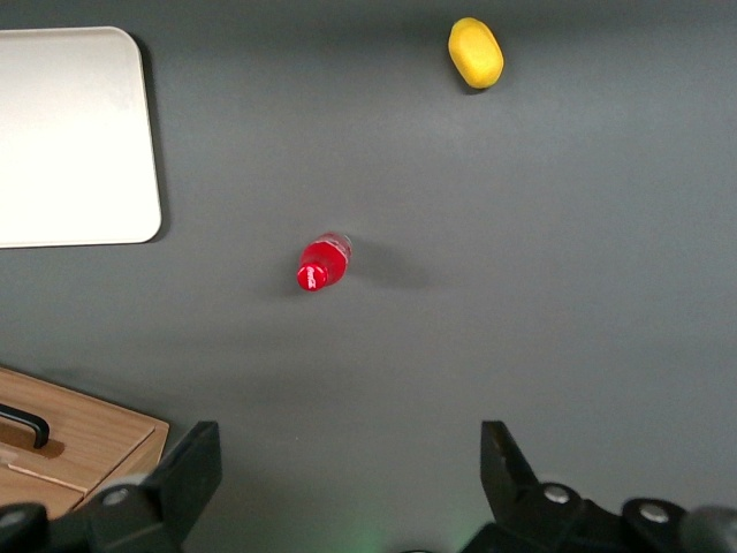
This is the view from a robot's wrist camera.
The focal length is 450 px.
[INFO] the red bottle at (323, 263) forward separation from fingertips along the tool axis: 28.9 cm
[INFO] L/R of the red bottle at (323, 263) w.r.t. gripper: Left
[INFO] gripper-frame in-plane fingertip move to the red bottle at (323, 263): 4.2 cm left, 3.0 cm up
